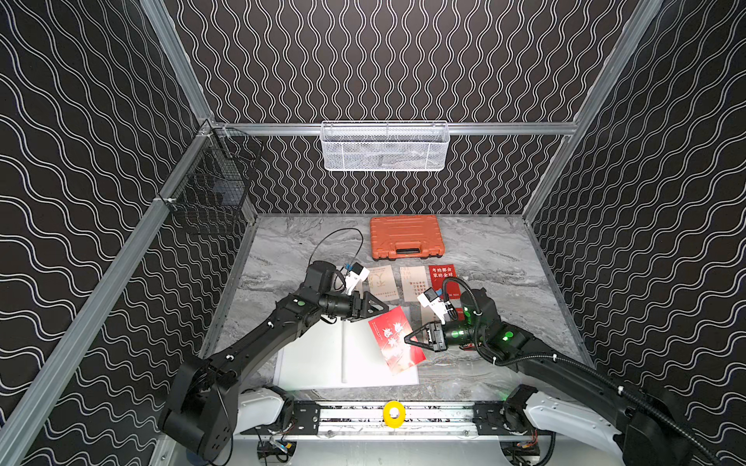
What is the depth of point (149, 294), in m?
0.708
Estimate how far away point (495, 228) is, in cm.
119.3
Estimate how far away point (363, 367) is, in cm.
84.0
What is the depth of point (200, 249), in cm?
91.6
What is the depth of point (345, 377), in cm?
82.5
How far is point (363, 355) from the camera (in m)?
0.853
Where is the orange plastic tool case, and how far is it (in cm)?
(398, 238), 110.4 cm
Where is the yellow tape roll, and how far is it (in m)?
(391, 423), 0.750 m
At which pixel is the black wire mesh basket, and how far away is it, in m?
(209, 195), 0.958 m
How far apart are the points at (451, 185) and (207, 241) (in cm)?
91.6
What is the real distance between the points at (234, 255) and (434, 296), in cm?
83.1
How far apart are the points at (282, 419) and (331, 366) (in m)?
0.226
